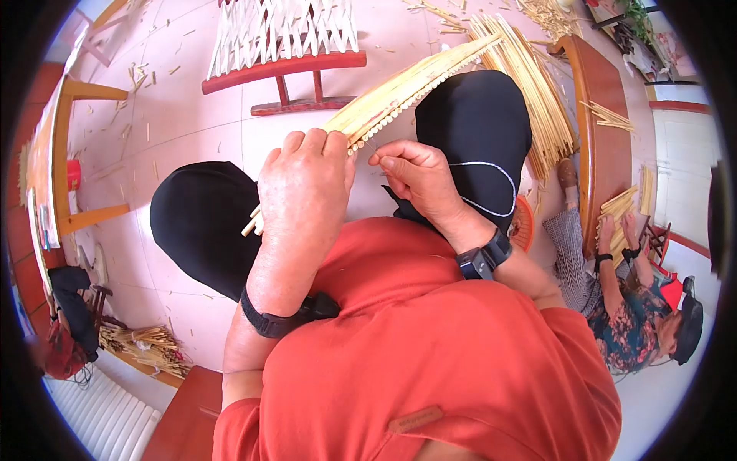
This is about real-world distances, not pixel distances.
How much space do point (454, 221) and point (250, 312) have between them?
0.247m

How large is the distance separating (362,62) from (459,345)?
419 mm

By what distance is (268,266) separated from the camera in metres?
0.190

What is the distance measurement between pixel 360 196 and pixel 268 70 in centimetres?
43.7

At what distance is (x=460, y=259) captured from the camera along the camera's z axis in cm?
25.6

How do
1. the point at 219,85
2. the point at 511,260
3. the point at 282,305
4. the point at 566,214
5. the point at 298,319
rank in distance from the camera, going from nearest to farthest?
the point at 282,305 < the point at 298,319 < the point at 511,260 < the point at 219,85 < the point at 566,214

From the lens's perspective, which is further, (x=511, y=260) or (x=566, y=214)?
(x=566, y=214)

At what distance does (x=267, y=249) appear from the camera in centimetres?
19.3

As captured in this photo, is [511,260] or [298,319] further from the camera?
[511,260]

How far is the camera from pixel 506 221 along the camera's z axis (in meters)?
0.327

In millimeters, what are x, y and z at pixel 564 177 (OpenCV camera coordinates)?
(758, -165, 663)

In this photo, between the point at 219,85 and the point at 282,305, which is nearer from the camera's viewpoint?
the point at 282,305

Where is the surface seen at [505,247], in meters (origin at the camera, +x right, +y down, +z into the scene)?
(0.176, 0.035, 0.265)

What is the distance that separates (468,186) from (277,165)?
23.2 centimetres

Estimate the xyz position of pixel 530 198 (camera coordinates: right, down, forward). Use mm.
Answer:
(600, -82, 720)

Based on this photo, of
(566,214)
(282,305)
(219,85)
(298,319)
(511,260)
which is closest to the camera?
(282,305)

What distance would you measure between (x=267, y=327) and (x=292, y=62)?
0.397m

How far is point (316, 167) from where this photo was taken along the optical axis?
17.6 centimetres

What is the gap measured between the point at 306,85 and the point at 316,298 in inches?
23.89

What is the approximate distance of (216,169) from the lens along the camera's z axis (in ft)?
0.993

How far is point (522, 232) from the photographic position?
27.46 inches

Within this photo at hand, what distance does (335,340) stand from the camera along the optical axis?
0.609 ft

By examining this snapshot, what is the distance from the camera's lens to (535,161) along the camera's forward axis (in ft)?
2.171
